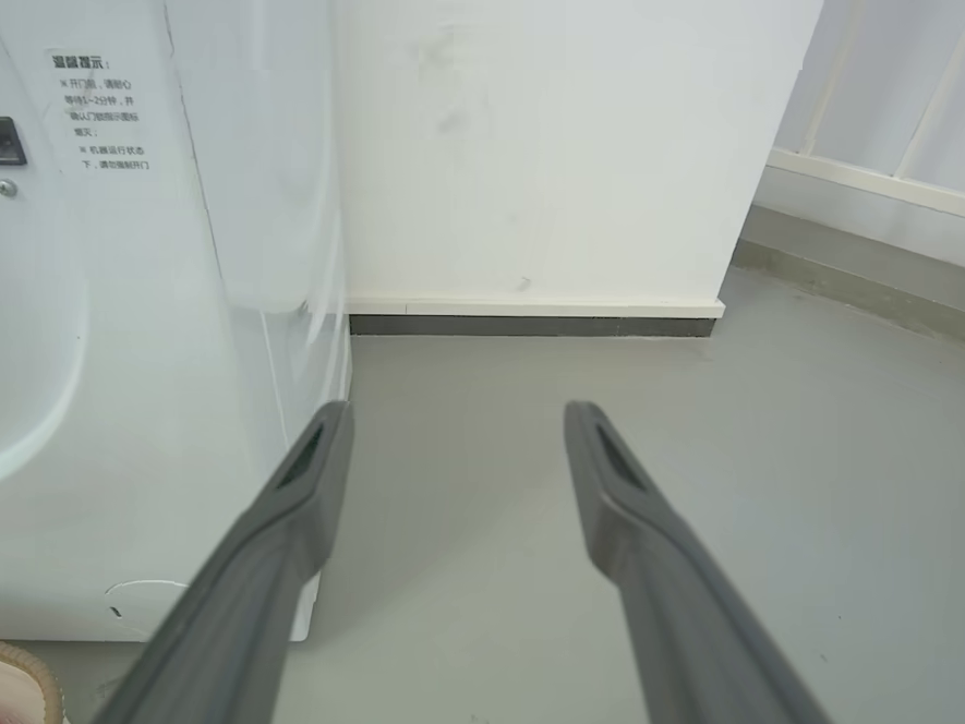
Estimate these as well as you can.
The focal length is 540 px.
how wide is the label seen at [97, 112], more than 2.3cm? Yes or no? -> Yes
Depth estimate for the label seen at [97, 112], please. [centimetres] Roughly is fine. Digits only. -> 23
